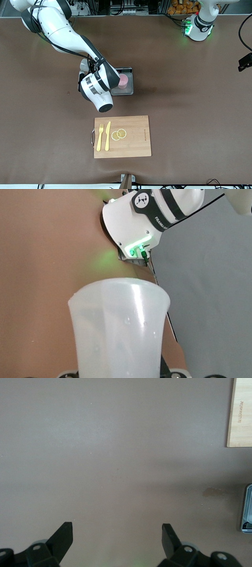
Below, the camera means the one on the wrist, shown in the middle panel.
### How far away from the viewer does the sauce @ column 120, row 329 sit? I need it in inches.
~4.6in

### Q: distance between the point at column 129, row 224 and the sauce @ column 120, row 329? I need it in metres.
~0.443m

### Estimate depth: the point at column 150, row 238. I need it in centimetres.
~56.0cm

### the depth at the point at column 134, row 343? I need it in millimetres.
~115mm

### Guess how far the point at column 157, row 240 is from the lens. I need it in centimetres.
~61.4cm

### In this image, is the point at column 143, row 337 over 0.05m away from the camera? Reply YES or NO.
YES

